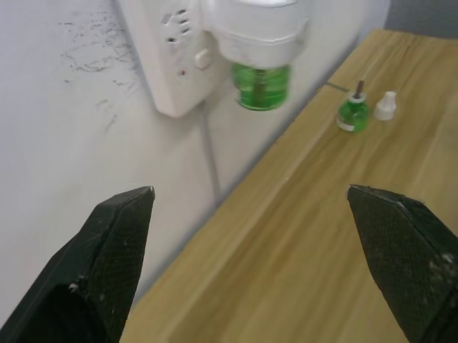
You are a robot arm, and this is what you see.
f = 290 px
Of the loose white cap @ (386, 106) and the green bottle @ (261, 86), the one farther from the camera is the loose white cap.
